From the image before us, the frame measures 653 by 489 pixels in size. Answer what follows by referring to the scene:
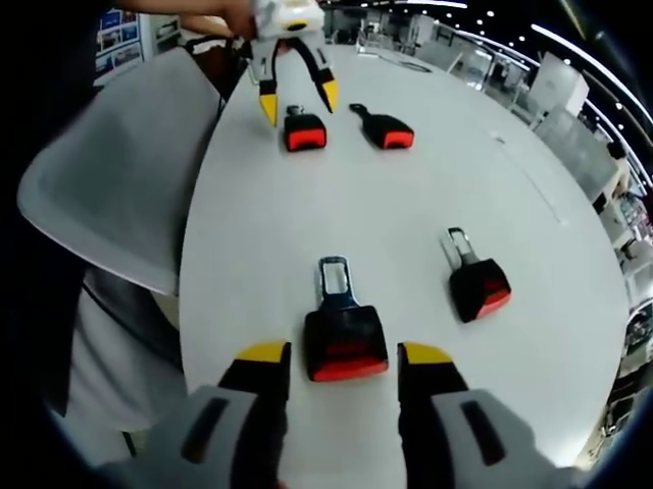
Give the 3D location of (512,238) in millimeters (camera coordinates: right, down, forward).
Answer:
(221, -14, 200)

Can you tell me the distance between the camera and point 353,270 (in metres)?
0.169

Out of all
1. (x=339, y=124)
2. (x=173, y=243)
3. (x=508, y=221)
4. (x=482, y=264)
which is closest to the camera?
(x=482, y=264)

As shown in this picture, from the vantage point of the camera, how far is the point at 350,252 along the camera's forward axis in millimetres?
177

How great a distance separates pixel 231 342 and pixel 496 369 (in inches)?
8.67

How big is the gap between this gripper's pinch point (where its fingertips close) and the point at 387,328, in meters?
0.041

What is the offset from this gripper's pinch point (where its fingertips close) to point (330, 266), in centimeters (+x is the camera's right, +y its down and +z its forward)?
(-0.7, -4.9, 4.4)

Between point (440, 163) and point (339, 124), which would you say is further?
point (339, 124)

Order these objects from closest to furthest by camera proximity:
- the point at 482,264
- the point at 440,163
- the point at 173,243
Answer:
the point at 482,264, the point at 173,243, the point at 440,163

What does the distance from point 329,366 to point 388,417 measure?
6.4cm

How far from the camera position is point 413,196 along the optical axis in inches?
8.52

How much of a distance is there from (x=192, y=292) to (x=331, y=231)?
0.131 metres

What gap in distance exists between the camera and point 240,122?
0.945ft

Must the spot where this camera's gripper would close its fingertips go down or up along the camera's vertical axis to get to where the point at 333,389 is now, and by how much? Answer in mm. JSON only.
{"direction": "down", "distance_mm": 32}

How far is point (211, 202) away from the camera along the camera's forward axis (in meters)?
0.198

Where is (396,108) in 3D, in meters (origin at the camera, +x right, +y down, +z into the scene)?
(0.122, -0.278, 0.344)

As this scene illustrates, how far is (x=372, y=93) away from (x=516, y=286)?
1.507ft

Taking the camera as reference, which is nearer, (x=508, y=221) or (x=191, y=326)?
(x=191, y=326)

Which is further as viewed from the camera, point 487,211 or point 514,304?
point 487,211

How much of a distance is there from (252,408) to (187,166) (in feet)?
0.995

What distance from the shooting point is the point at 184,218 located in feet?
0.668

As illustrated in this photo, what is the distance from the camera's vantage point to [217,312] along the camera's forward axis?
0.473 ft

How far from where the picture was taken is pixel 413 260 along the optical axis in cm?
17.7

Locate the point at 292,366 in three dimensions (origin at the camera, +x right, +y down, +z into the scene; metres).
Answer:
(-0.028, 0.079, 0.130)

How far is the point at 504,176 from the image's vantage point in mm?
269

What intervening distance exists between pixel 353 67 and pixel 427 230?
692mm

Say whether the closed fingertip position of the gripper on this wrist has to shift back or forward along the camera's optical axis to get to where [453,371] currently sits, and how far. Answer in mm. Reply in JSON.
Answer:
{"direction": "back", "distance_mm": 56}
